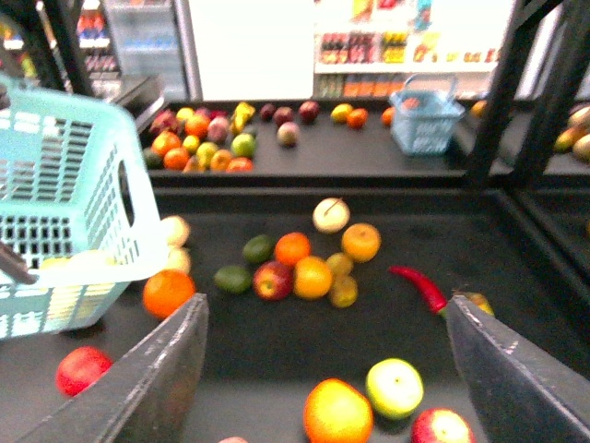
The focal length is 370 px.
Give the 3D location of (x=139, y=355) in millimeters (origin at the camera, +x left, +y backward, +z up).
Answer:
(31, -74, -26)

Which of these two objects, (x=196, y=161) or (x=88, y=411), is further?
(x=196, y=161)

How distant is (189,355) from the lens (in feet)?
0.28

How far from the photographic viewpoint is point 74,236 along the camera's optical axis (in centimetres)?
55.9

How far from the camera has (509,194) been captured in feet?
3.35

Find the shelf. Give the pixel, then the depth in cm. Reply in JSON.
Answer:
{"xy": [516, 240], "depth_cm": 87.5}

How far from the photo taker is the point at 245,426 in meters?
0.55

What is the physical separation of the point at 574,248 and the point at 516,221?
0.14m

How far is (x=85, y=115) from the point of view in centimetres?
48.9

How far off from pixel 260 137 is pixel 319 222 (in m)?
0.73

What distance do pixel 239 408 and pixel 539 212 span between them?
0.84 m

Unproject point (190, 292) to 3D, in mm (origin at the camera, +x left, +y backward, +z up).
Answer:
(201, -705, -127)

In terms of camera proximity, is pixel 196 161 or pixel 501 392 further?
pixel 196 161

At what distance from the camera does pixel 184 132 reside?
1537 mm

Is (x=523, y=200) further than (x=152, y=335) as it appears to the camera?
Yes

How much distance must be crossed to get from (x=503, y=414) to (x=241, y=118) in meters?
1.65

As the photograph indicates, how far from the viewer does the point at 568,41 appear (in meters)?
0.82

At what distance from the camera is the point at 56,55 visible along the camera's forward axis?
0.86 m
